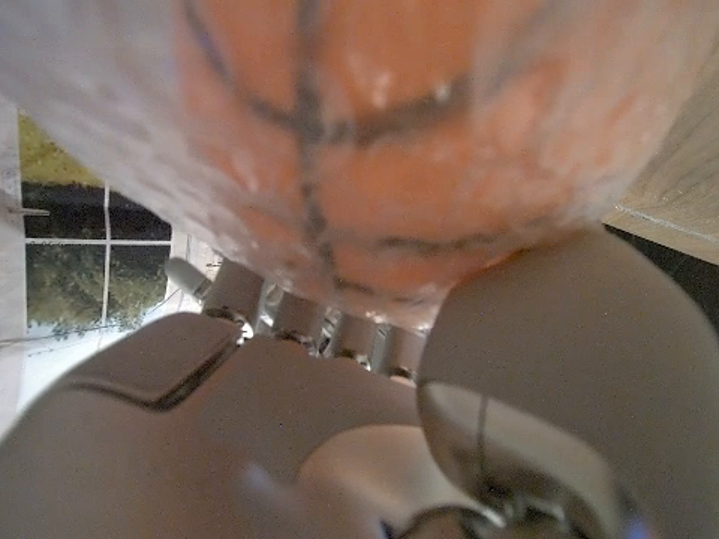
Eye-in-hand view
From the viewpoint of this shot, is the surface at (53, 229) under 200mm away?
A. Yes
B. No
B. No
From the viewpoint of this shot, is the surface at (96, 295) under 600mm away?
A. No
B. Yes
B. Yes
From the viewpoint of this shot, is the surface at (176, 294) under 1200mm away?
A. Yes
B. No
A. Yes
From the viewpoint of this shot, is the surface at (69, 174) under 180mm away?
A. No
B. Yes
A. No
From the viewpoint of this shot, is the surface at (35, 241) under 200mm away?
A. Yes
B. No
B. No
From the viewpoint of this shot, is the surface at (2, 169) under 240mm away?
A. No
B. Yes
A. No
